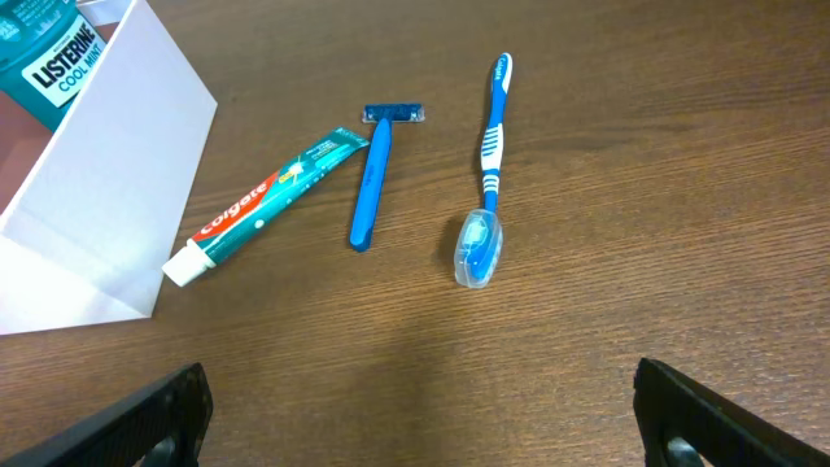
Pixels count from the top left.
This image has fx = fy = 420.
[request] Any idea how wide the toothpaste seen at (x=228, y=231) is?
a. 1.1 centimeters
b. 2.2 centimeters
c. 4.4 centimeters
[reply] b. 2.2 centimeters
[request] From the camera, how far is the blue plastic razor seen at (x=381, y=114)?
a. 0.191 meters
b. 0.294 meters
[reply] b. 0.294 meters
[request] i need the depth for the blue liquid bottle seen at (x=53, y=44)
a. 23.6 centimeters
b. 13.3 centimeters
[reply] a. 23.6 centimeters
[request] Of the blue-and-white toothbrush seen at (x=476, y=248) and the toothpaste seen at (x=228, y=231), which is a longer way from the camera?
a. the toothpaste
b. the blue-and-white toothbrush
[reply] a. the toothpaste
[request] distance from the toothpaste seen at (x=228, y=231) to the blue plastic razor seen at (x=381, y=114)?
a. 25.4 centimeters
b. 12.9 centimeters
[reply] b. 12.9 centimeters
